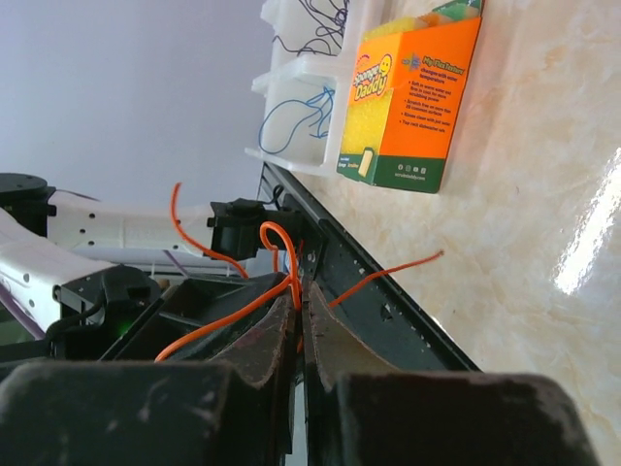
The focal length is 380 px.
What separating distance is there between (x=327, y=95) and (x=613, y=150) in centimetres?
40.5

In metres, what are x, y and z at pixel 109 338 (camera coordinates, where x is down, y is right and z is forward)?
(0.073, -0.144, 0.271)

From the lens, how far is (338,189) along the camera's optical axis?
0.511 m

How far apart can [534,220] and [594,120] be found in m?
0.065

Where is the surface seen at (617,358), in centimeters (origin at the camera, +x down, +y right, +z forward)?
(6.3, 15.7, 19.2)

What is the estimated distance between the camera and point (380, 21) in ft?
1.400

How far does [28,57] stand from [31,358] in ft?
2.120

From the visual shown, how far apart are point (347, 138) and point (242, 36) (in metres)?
0.530

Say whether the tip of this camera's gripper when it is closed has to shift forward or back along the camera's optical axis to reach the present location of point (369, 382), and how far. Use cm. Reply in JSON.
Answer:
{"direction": "back", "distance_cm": 11.6}

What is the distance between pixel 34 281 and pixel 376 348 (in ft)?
1.035

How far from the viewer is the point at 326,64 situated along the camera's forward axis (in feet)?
1.380

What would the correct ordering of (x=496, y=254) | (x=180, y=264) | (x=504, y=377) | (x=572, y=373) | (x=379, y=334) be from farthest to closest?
(x=180, y=264), (x=379, y=334), (x=496, y=254), (x=572, y=373), (x=504, y=377)

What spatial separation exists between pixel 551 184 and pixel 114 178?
784mm

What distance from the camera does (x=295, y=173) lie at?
683 mm

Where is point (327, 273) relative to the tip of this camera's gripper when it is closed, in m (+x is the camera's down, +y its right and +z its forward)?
(0.030, 0.027, 0.366)

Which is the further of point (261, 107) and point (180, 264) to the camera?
point (180, 264)

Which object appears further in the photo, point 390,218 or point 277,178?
point 277,178

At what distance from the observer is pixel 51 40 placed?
652 millimetres

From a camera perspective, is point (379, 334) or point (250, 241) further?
point (250, 241)

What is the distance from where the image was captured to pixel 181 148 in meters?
0.797

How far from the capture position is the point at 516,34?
0.854ft

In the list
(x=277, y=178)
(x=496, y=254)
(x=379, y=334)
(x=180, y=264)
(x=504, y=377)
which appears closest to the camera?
(x=504, y=377)

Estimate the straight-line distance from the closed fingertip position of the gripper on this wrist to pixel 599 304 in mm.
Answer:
168

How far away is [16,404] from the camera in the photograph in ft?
0.104

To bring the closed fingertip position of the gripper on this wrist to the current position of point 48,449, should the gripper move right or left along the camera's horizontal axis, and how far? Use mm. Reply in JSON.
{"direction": "left", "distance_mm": 17}

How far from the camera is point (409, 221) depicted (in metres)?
0.361

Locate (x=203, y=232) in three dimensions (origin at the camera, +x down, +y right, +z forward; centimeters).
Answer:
(-0.5, -14.4, 51.1)
